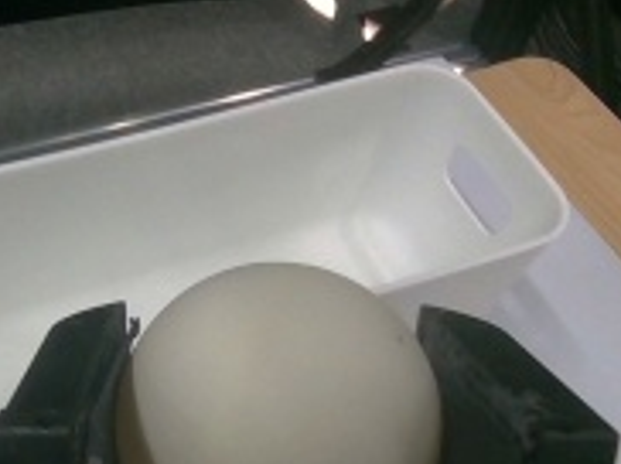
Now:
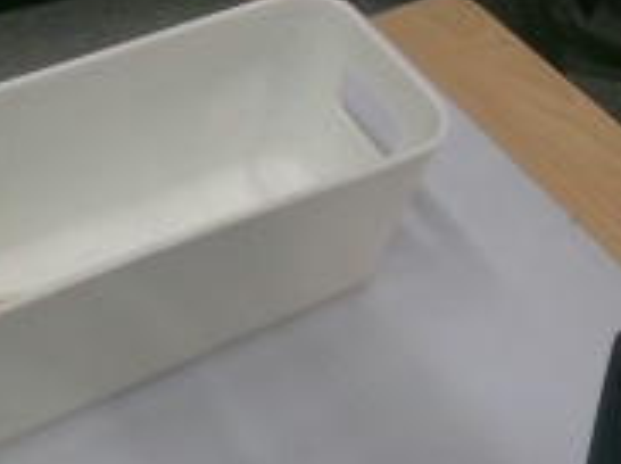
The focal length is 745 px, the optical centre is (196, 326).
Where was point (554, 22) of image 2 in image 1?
[615, 72]
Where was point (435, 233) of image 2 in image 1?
[522, 306]
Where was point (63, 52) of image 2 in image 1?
[121, 59]
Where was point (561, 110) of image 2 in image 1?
out of view
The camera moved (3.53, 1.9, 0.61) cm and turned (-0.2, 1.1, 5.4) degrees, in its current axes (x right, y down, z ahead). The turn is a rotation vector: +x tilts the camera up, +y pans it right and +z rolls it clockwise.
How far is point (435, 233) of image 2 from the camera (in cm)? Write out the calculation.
Same point in image 1: (522, 306)
Lens distortion: small
Without the rotation = (522, 306) rotated by (0.2, -1.1, -5.4) degrees = (502, 274)
Shift in x = 502 − 435 = 67 px
Pixels from centre = 502 − 196 = 306 px
Depth = (focal length × move right − pixels from centre × move ahead) / shift = (745 × 3.53 − 306 × 0.61) / 67 = (2629.85 − 186.66) / 67 = 2443.19 / 67 = 36.5 cm
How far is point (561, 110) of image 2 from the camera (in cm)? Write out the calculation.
Same point in image 1: out of view, so can't triangulate
Estimated depth ≈ 43.8 cm
